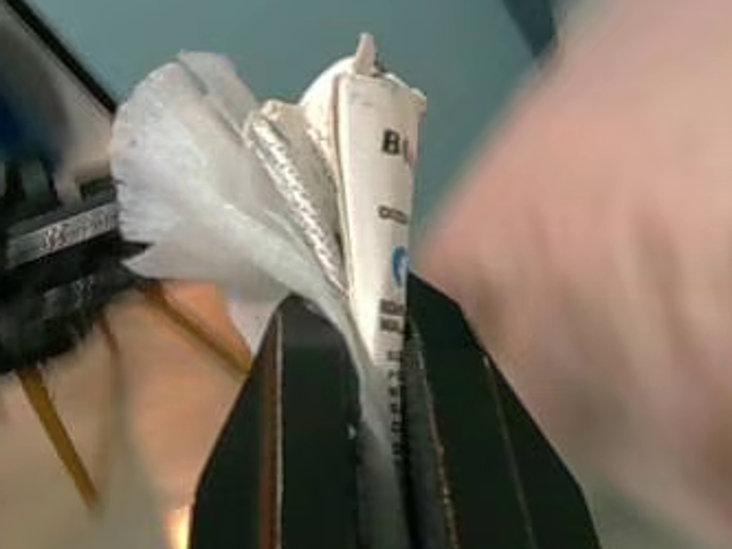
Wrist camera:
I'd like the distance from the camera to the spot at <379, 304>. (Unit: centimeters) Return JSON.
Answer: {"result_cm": 9.3}
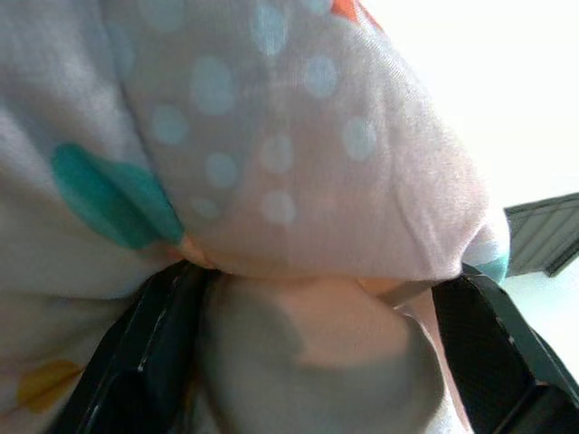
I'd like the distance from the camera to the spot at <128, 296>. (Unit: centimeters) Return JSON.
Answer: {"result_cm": 8.7}
